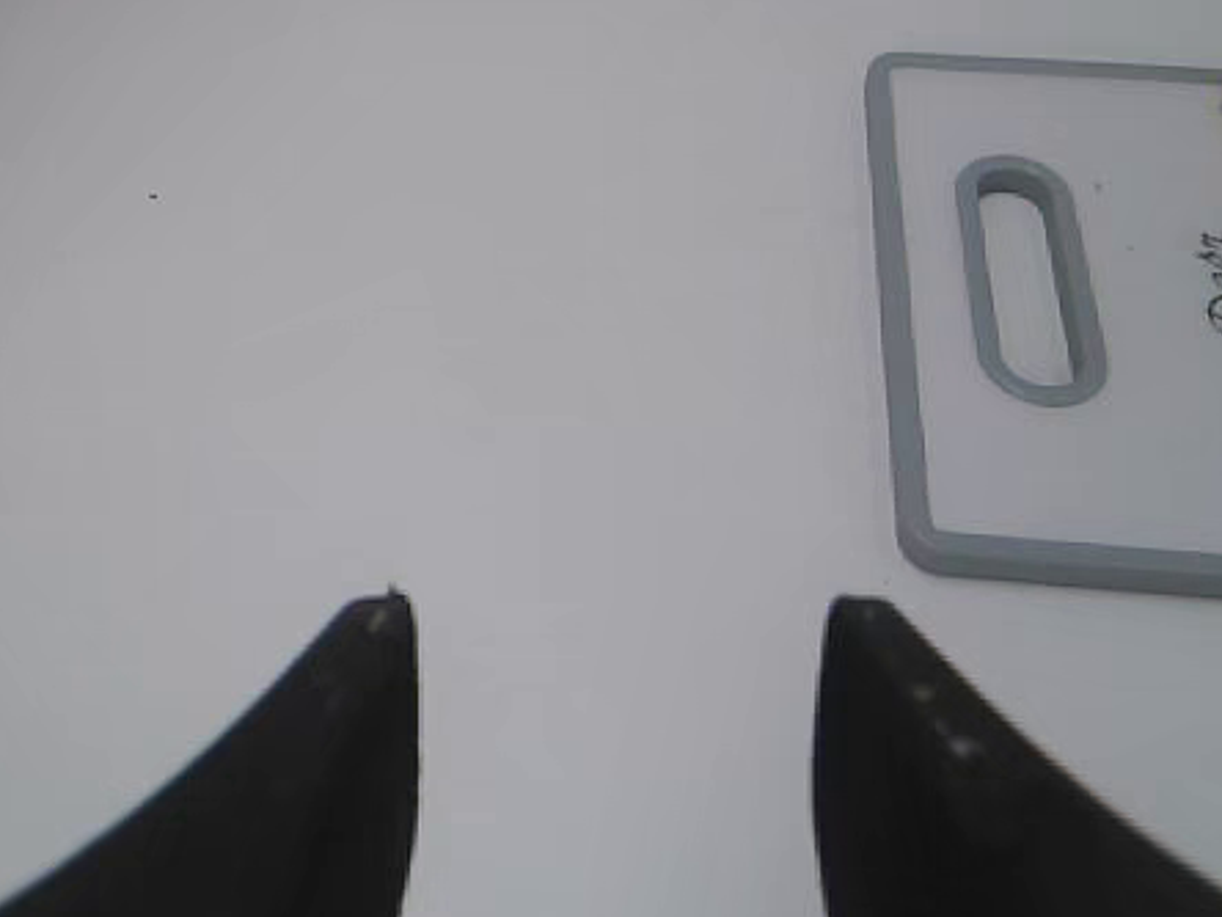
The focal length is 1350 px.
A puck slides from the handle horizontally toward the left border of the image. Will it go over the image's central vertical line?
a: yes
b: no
a: yes
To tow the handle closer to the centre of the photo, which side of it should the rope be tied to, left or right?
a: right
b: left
b: left
